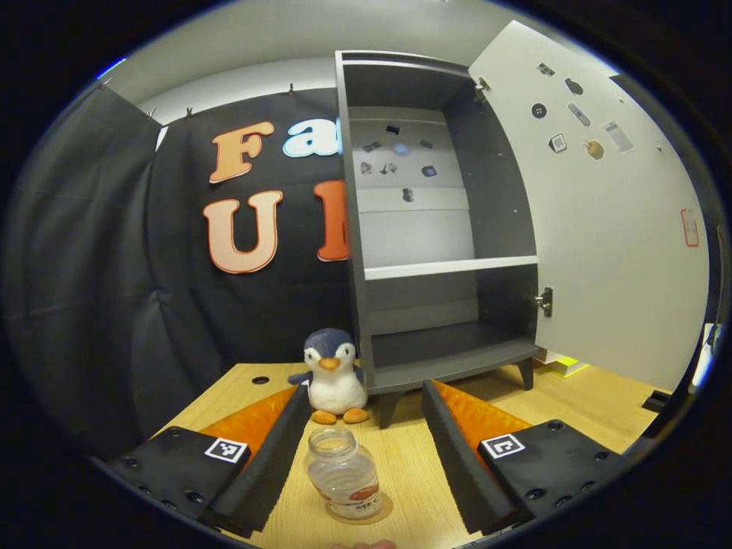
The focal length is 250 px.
distance camera the cabinet near x=435, y=229
A) 8 centimeters
B) 32 centimeters
C) 16 centimeters
D) 65 centimeters
Answer: D
Depth of the plush penguin near x=332, y=377 from the viewer?
A) 72 centimeters
B) 43 centimeters
Answer: B
What distance separates the surface at x=406, y=200 from the camera?
A) 139 centimeters
B) 65 centimeters
Answer: B
Tell me the distance from the camera to the surface at x=469, y=168.
A) 123 centimeters
B) 248 centimeters
C) 500 centimeters
D) 61 centimeters
Answer: D
From the viewpoint of this shot, is the surface at x=489, y=275 under 26 centimeters away?
A) No
B) Yes
Answer: A
Along the camera's depth axis, how much farther is the surface at x=452, y=226 than the surface at x=364, y=287?
A) 17 centimeters
B) 99 centimeters
C) 31 centimeters
D) 55 centimeters
Answer: C
Nearer to camera: the surface at x=235, y=367, or the surface at x=287, y=457?
A) the surface at x=235, y=367
B) the surface at x=287, y=457
Answer: B
What's the as-the-crow-flies distance from the cabinet near x=435, y=229 to the plush penguin near x=332, y=377?
A) 11 centimeters
B) 109 centimeters
C) 23 centimeters
D) 51 centimeters
Answer: D
